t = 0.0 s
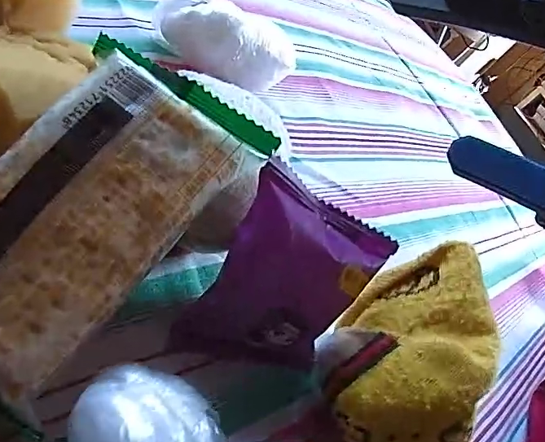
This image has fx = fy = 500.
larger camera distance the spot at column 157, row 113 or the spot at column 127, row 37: The spot at column 127, row 37.
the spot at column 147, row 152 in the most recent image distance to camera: 13.0 centimetres.
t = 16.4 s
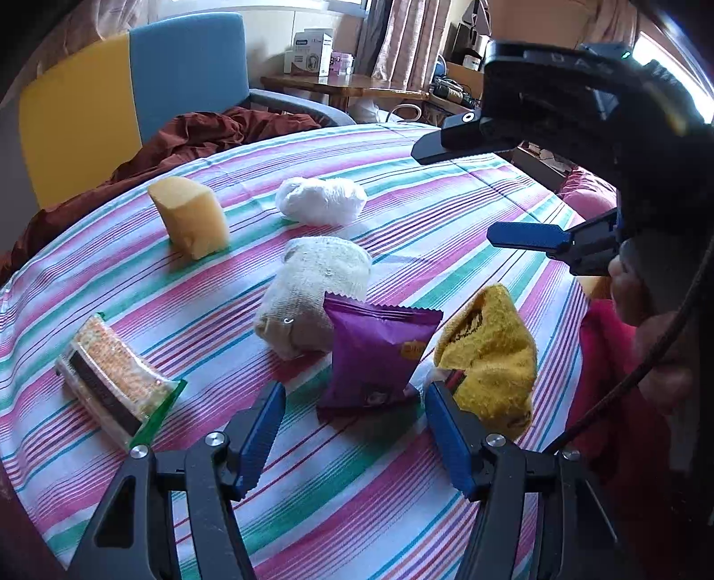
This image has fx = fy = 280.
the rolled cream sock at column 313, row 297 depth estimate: 13.4 centimetres.
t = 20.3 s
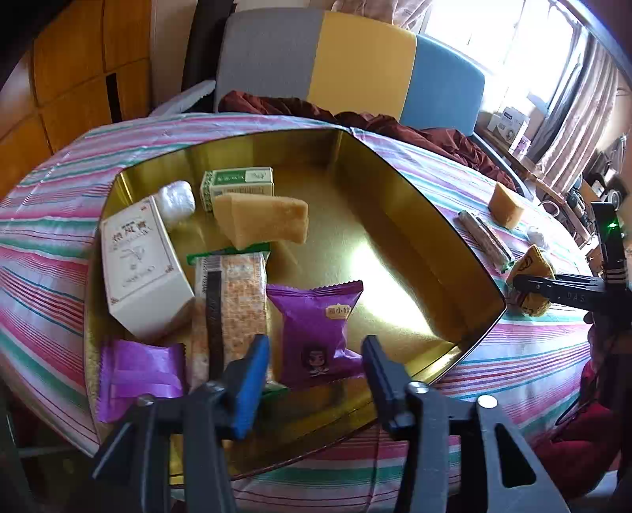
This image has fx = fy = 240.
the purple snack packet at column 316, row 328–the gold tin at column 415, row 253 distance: 15.9 centimetres.
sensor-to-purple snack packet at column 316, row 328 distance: 12.0 centimetres.
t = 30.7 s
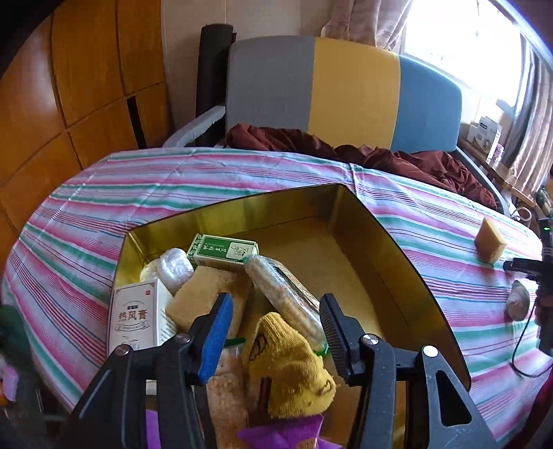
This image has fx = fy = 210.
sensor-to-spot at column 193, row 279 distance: 18.8 centimetres.
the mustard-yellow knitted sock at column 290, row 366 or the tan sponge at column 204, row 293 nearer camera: The mustard-yellow knitted sock.
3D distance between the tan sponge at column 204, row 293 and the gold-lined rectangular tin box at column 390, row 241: 18.8 centimetres.
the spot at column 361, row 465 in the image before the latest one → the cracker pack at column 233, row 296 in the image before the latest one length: 13.8 centimetres.
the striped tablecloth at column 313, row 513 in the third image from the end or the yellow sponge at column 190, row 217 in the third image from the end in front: The striped tablecloth.
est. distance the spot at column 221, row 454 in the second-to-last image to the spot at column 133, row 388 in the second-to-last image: 8.2 centimetres.
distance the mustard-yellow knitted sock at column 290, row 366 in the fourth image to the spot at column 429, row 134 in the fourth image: 106.9 centimetres.
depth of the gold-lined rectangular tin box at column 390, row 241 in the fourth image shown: 19.5 centimetres.
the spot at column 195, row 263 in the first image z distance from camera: 18.2 centimetres.
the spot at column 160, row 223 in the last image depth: 22.0 centimetres.
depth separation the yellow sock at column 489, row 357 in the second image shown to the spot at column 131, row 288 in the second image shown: 5.1 centimetres.
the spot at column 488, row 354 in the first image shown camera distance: 14.5 centimetres.
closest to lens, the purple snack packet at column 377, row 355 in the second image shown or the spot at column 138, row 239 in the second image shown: The purple snack packet at column 377, row 355 in the second image shown.
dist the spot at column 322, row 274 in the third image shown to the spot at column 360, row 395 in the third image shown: 10.2 centimetres.
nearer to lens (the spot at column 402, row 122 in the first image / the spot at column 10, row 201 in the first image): The spot at column 10, row 201 in the first image.
